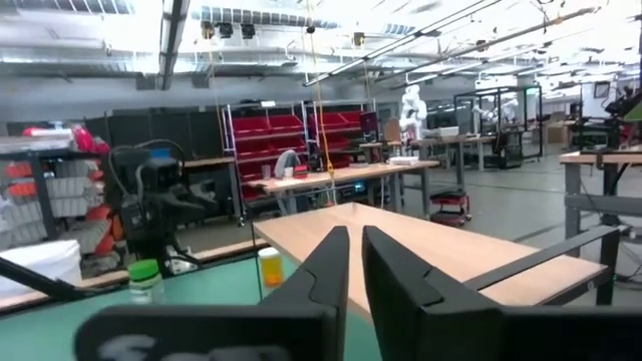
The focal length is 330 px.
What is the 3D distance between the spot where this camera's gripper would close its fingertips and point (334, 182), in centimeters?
258.6

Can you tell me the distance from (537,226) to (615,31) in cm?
401.2

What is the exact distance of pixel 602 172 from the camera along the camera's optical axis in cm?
240.6

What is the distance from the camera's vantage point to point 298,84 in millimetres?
5304

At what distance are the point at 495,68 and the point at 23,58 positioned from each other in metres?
6.936

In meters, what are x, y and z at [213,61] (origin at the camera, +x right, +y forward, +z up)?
(-1.570, 4.629, 1.729)

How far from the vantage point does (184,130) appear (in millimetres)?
4159

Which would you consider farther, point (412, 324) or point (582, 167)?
point (582, 167)

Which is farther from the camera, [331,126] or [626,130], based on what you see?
[331,126]

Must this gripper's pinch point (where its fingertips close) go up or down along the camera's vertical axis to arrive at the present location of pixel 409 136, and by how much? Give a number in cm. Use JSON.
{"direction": "up", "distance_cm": 51.0}

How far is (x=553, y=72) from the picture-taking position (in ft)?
17.698

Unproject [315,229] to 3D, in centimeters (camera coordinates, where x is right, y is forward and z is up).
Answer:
(-1.0, 46.5, -6.7)

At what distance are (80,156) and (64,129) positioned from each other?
31.7 centimetres

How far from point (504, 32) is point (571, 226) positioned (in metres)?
4.090

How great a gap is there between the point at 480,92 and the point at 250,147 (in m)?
4.073

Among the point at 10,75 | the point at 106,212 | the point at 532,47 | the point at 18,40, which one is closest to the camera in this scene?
the point at 106,212

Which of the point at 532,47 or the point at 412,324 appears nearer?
the point at 412,324

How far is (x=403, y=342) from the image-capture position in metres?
0.067

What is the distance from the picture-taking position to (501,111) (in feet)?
18.318

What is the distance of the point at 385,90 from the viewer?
5.562 m

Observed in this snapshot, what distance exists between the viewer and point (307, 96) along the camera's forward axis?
5337 mm

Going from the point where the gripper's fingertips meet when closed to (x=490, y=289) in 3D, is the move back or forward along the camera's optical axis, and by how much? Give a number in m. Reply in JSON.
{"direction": "forward", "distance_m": 0.140}

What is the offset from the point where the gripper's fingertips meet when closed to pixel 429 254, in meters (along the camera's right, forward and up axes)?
(0.099, 0.220, -0.055)

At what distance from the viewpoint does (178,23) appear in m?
3.033

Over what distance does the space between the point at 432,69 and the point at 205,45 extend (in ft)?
12.199

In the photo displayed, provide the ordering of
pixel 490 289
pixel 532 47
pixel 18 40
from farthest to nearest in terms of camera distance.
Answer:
1. pixel 532 47
2. pixel 18 40
3. pixel 490 289

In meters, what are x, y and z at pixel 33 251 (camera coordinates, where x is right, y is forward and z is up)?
(-1.751, 1.943, -0.419)
